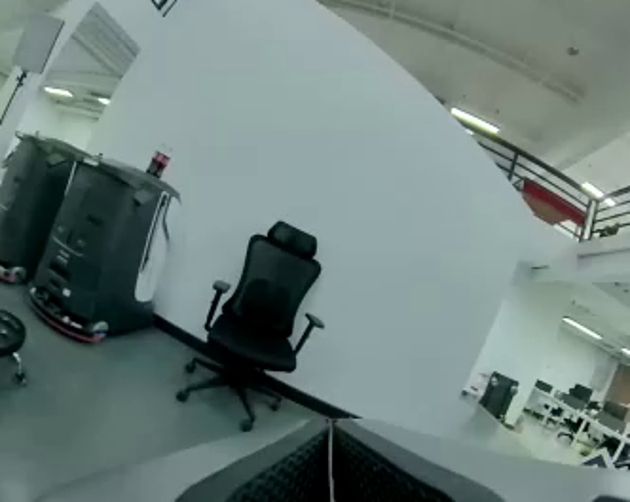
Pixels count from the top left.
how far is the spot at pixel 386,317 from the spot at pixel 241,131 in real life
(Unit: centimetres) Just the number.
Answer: 177.3
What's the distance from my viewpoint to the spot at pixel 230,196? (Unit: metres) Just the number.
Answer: 2.092
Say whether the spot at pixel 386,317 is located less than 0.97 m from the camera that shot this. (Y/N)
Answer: N
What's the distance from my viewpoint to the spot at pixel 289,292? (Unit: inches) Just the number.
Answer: 75.3
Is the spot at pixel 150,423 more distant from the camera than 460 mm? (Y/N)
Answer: Y
